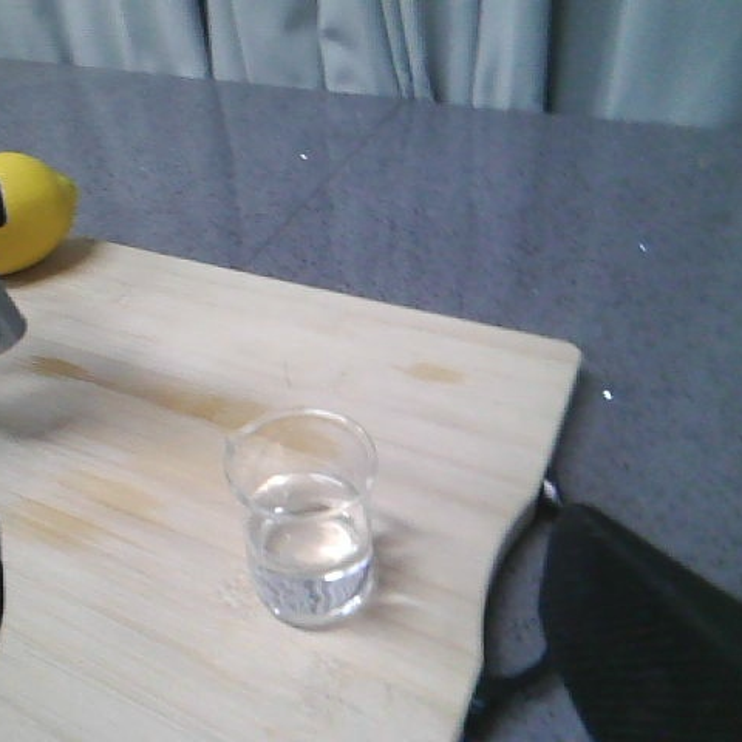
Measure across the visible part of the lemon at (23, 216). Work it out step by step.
Physical span ≈ 6.4 cm
Opposite edges: (22, 153), (25, 266)
Apparent span = √((25 − 22)² + (266 − 153)²) = 113 px
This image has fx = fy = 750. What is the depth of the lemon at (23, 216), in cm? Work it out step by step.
Distance from the camera = focal length × physical span / apparent span = 750 × 6.4 / 113 = 42.5 cm
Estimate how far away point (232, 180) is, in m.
0.58
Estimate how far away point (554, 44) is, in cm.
60.9
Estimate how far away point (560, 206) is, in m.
0.51
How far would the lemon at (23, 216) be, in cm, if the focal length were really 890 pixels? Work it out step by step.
Distance from the camera = focal length × physical span / apparent span = 890 × 6.4 / 113 = 50.4 cm
